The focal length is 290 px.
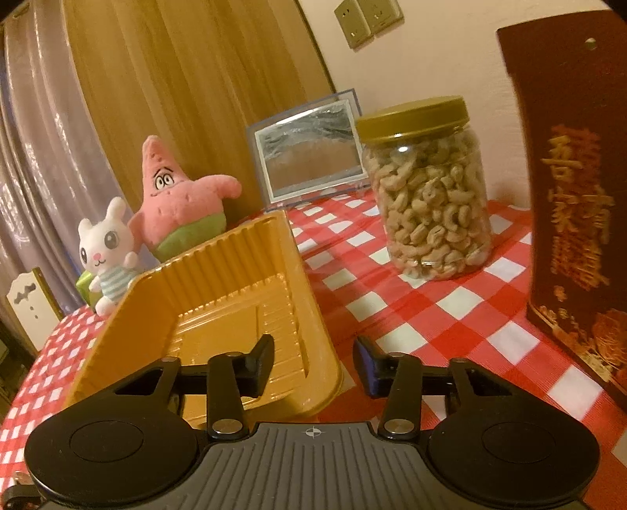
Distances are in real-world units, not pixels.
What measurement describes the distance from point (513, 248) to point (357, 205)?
25.5 centimetres

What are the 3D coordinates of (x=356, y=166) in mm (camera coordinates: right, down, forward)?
(71, -174, 460)

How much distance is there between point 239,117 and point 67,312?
156.0 cm

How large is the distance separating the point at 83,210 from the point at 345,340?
158.7 cm

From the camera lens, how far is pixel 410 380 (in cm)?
7.6

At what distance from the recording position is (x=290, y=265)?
195 mm

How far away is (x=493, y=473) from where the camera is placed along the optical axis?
3.6 cm

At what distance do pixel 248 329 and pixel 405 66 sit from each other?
39.2cm

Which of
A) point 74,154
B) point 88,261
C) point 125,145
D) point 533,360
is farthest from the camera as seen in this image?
point 74,154

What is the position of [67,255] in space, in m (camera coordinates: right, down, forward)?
(-1.348, -0.090, 1.187)

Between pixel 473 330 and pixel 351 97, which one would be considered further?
pixel 351 97

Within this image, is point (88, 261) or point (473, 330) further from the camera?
point (88, 261)

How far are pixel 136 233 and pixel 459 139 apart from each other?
0.493 metres

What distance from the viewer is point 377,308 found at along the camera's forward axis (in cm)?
22.7

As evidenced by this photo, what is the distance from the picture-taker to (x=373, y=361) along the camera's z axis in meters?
0.093

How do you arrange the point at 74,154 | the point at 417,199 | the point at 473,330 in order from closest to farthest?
the point at 473,330 → the point at 417,199 → the point at 74,154

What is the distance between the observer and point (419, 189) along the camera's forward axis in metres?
0.198

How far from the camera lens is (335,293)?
0.869ft

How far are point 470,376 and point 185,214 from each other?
0.471 metres

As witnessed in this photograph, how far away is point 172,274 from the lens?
32.3 cm

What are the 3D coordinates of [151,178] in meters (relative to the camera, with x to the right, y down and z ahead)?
(-0.299, -0.171, 0.462)

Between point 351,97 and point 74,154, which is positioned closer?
point 351,97

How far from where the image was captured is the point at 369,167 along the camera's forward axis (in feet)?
0.732
